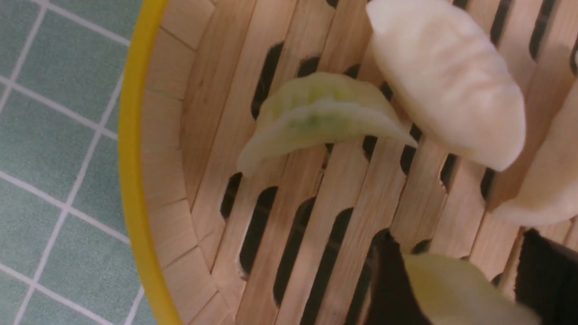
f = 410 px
pixel (7, 246) z-depth: 20 cm
viewer distance to pixel (155, 104): 13 cm
pixel (390, 219) z-depth: 15 cm
pixel (351, 32) z distance from camera: 15 cm
closer one (pixel (78, 167), pixel (513, 35)): Pixel (513, 35)
camera depth of pixel (82, 84): 19 cm
est. distance pixel (7, 246) to pixel (513, 35): 24 cm
